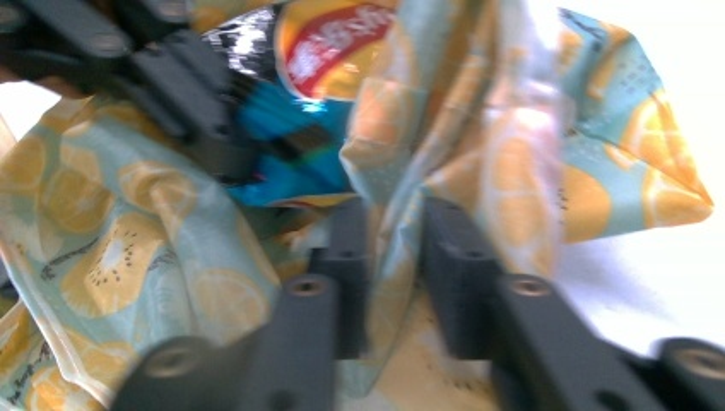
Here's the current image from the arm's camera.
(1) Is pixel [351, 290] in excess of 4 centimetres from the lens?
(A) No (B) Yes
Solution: (B)
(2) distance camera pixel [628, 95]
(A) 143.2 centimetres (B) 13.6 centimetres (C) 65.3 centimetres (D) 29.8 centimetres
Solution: (B)
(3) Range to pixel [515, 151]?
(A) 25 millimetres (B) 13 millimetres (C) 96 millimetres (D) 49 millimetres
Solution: (C)
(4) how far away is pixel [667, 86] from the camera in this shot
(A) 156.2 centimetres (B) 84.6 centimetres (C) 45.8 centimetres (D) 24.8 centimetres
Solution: (D)
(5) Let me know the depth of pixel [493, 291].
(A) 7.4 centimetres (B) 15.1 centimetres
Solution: (A)
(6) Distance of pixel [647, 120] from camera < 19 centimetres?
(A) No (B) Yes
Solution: (B)
